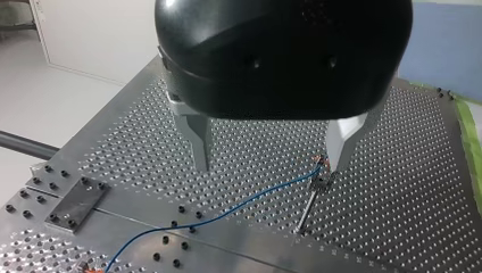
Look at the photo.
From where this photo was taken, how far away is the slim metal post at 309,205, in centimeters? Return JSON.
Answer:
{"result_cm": 52}
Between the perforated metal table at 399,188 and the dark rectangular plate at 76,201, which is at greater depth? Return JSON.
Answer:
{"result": "perforated metal table"}
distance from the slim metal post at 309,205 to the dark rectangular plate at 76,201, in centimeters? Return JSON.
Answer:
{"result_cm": 37}
